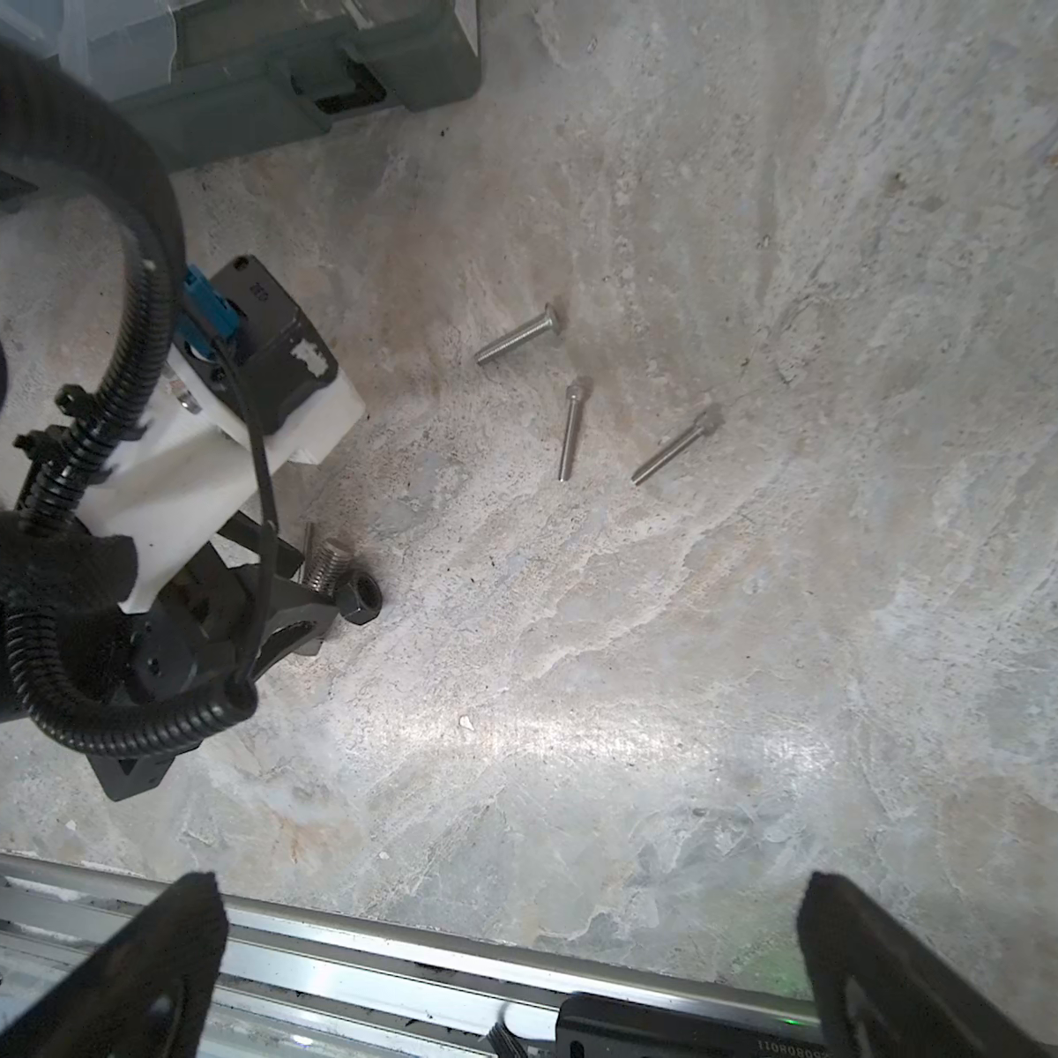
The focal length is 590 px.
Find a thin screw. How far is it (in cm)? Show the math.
Position in the image: (546, 321)
Edges: (485, 363), (555, 316)
Size in pixels = √((555 − 485)² + (363 − 316)²) = 84 px
True size ≈ 3.3 cm
Depth = focal length × true size / size in pixels = 590 × 3.3 / 84 = 23.2 cm
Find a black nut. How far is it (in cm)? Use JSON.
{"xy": [357, 589], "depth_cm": 26.7}
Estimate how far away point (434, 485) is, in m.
0.26
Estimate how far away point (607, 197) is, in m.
0.22
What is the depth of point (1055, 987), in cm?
21.0
